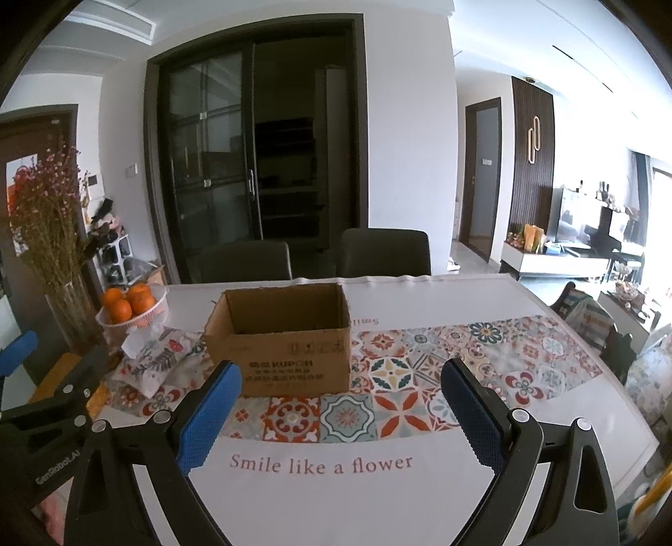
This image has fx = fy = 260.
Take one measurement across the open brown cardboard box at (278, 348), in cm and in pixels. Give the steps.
True size ≈ 20.9 cm
Edge pixels: (274, 286), (282, 397)
Apparent size = √((282 - 274)² + (397 - 286)²) = 111 px
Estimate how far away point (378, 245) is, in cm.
102.3
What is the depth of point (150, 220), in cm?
151.5
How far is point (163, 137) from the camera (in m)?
1.325
